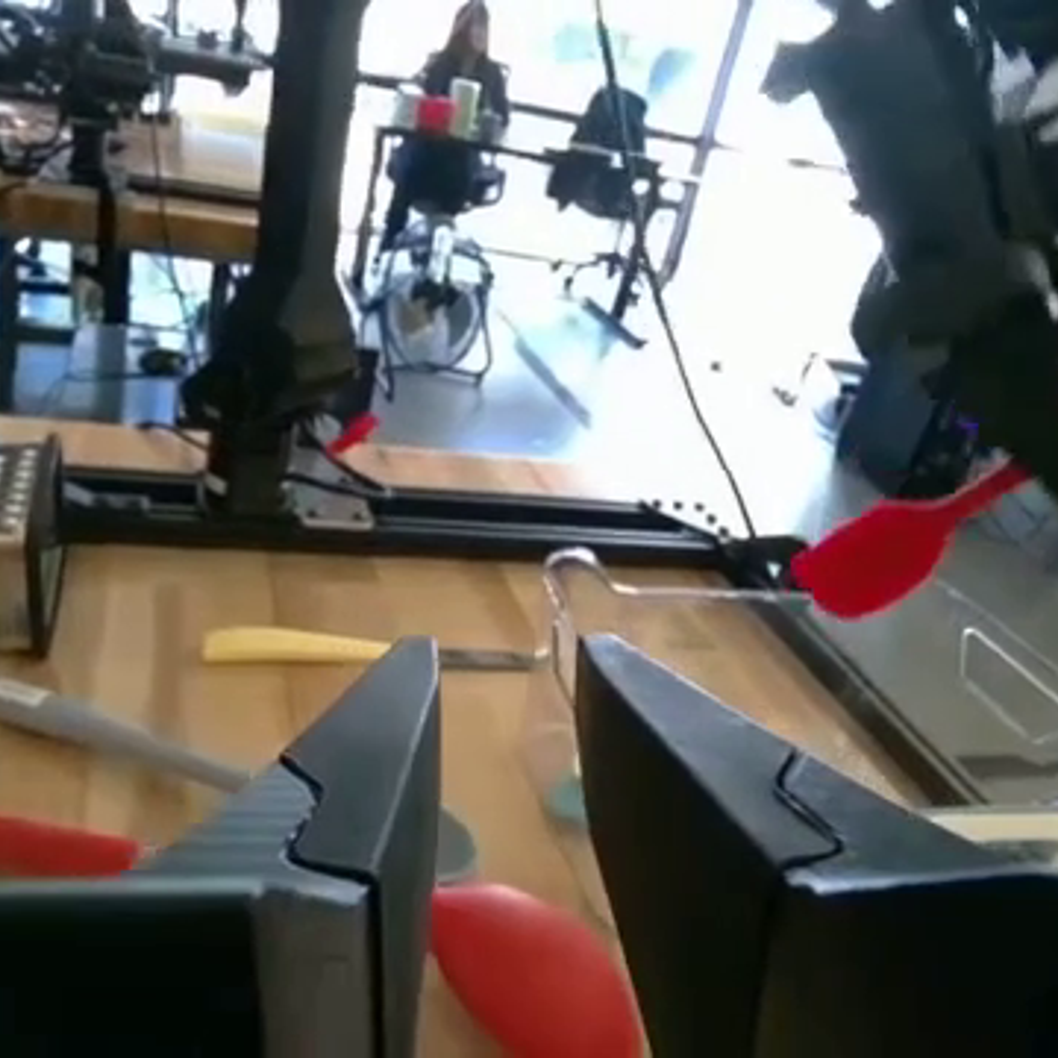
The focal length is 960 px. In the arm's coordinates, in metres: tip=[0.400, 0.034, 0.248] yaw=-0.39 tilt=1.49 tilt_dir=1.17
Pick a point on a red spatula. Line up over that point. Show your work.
Red spatula: pixel (871, 559)
Going straight down, the gripper lands: below the image
Gap right in the image ≈ 0.193 m
Gap up in the image ≈ 0.273 m
Image right, in the arm's axes = (cos(yaw), sin(yaw)) = (cos(-0.39), sin(-0.39)) = (0.925, -0.380)
Image up, in the arm's axes = (-sin(yaw), cos(yaw)) = (0.380, 0.925)
Move = gap right × image right + gap up × image up = 0.193 × (0.925, -0.380) + 0.273 × (0.380, 0.925) = (0.282, 0.179) m
New position = tip + move = (0.400, 0.034) + (0.282, 0.179) = (0.682, 0.213) m
Length of the move = √(0.282² + 0.179²) = 0.334 m
Lined up before moving (within 0.02 m)? 0.334 ≥ 0.02, so no
